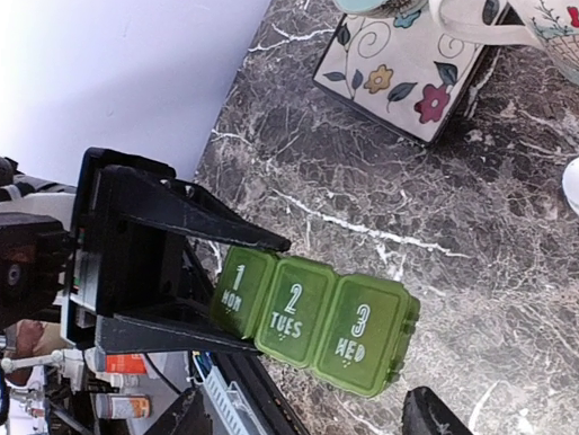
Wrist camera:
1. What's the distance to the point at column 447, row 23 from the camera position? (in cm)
21
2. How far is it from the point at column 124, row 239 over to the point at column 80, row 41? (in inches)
22
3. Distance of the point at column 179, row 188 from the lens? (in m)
0.19
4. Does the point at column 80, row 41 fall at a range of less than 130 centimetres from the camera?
yep
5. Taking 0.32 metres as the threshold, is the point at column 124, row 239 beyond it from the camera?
nope
